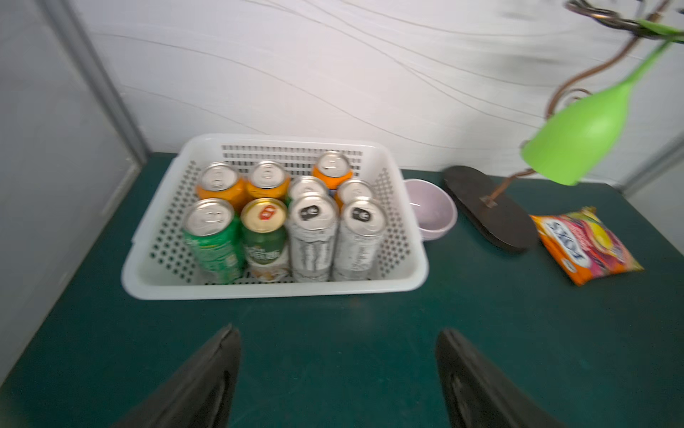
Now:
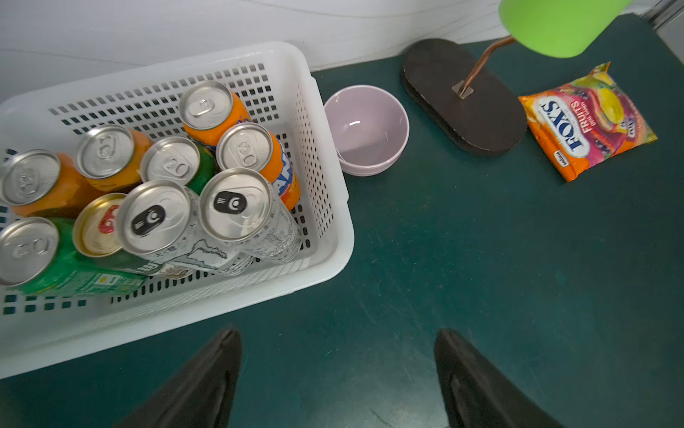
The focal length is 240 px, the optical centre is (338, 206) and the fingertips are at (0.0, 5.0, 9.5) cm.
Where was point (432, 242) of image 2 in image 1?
[470, 306]
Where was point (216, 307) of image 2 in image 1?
[311, 289]
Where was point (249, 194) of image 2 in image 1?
[373, 213]
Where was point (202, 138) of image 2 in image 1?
[328, 181]
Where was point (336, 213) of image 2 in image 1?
[413, 249]
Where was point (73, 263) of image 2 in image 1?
[232, 235]
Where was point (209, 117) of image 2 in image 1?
[334, 171]
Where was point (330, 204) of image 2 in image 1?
[406, 243]
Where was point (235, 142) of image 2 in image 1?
[351, 188]
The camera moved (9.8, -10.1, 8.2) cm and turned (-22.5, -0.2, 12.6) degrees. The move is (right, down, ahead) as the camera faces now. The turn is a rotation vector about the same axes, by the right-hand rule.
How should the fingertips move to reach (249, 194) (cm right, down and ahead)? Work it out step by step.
Same point in image 1: (373, 213)
Lens distortion: small
Without the rotation = (373, 213) rotated by (22.5, 0.2, -12.6) degrees = (366, 107)
Shift in x = 366 - 249 = 117 px
Pixels from centre = 366 - 338 = 28 px
Depth = (focal length * move right - pixels from centre * move ahead) / shift = (240 * 9.8 - 28 * 8.2) / 117 = (2352 - 229.6) / 117 = 2122.4 / 117 = 18.1 cm
Right of the camera = (x - centre x) * depth / focal length = (249 - 338) * 18.1 / 240 = -6.7 cm
Down from the camera = (y - centre y) * depth / focal length = (194 - 206) * 18.1 / 240 = -0.9 cm
From the fingertips = (right, down, depth) - fingertips = (-6.7, -0.9, 18.1) - (0.0, 5.0, 9.5) = (-6.7, -5.9, 8.6) cm
Is that point where the fingertips would close? no
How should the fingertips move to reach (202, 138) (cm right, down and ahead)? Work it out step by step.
Same point in image 1: (328, 181)
Lens distortion: small
Without the rotation = (328, 181) rotated by (22.5, 0.2, -12.6) degrees = (310, 80)
Shift in x = 310 - 202 = 108 px
Pixels from centre = 310 - 338 = -28 px
Depth = (focal length * move right - pixels from centre * move ahead) / shift = (240 * 9.8 - (-28) * 8.2) / 108 = (2352 - (-229.6)) / 108 = 2581.6 / 108 = 23.9 cm
Right of the camera ~ -13.5 cm
Down from the camera ~ -6.4 cm
From the fingertips = (right, down, depth) - fingertips = (-13.5, -6.4, 23.9) - (0.0, 5.0, 9.5) = (-13.5, -11.4, 14.4) cm
Is that point where the fingertips would close? no
